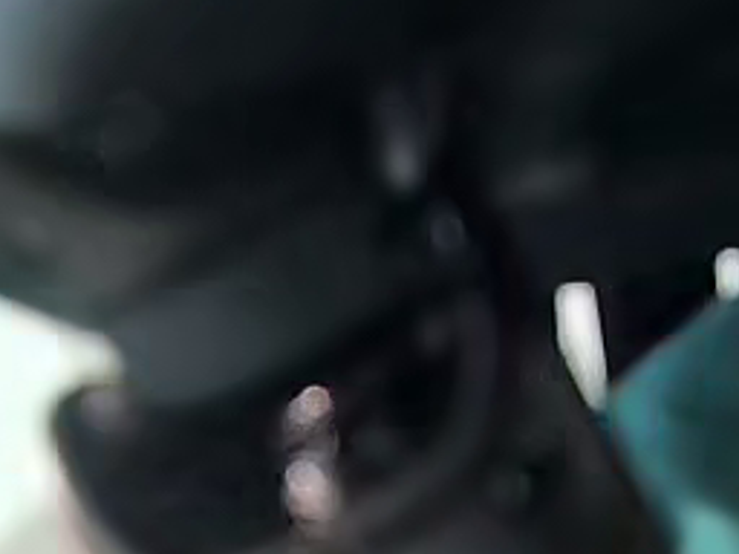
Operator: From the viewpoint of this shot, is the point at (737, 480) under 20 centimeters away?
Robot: yes
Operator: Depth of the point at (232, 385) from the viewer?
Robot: roughly 6.2 centimeters
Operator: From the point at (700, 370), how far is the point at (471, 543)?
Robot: roughly 5.3 centimeters
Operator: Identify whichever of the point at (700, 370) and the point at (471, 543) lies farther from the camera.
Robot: the point at (700, 370)
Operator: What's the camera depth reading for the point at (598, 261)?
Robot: roughly 7.2 centimeters
